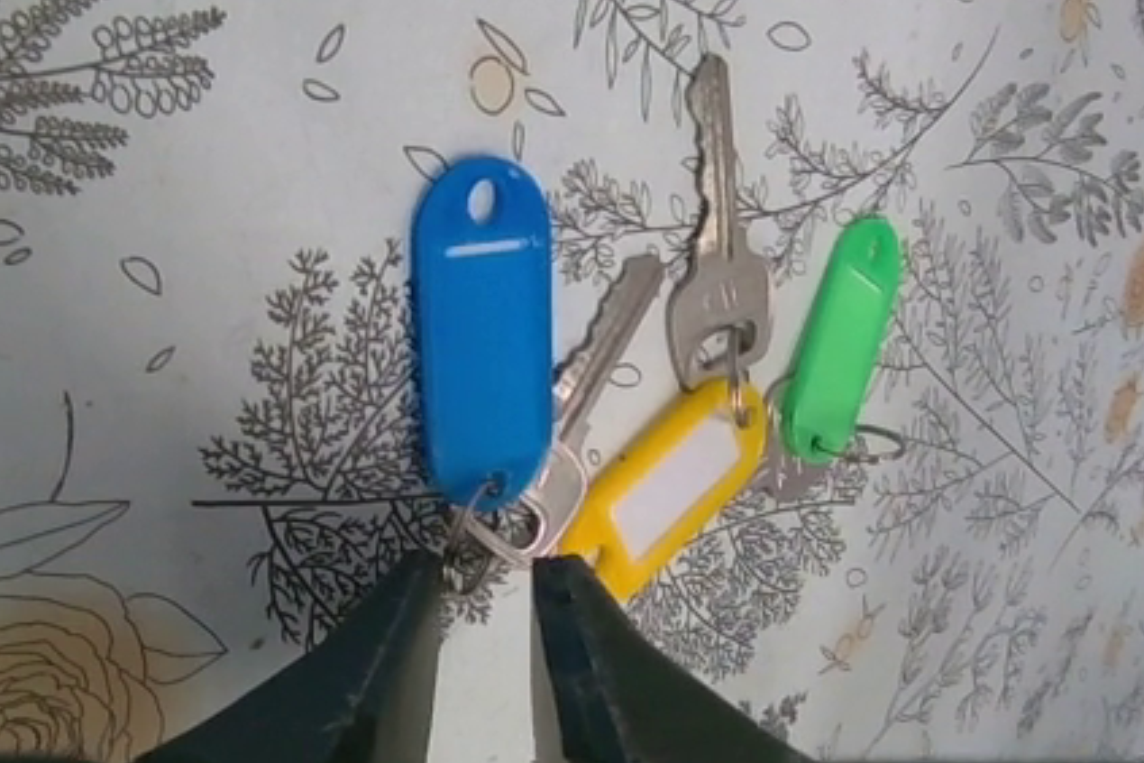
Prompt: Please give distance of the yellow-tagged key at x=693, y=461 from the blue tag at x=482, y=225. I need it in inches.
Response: Close to 2.5 inches.

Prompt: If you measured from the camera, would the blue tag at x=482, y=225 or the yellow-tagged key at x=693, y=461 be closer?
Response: Should be the blue tag.

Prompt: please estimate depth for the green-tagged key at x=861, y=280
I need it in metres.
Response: It's 0.201 metres away.

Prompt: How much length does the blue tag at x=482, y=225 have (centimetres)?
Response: Probably 4.8 centimetres.

